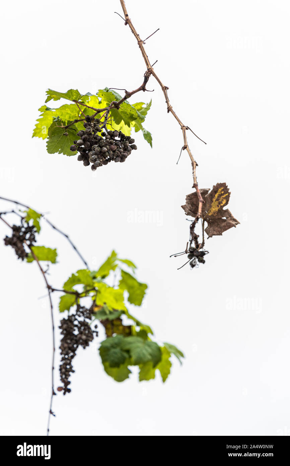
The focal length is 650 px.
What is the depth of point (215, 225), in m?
0.969
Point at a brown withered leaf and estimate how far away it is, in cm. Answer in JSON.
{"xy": [212, 209], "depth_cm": 96.8}
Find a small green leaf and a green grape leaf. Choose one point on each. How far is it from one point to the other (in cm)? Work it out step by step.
Small green leaf: pixel (66, 95), depth ~ 100.2 cm
Green grape leaf: pixel (52, 116), depth ~ 105.7 cm
Gap in the image plane ~ 3.7 cm
Depth gap = 105.7 - 100.2 = 5.5 cm
Straight-line distance = sqrt(gap in the image plane**2 + depth gap**2) = sqrt(3.7**2 + 5.5**2) = 6.6 cm
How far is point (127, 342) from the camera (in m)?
0.741
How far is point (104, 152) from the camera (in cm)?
98.1
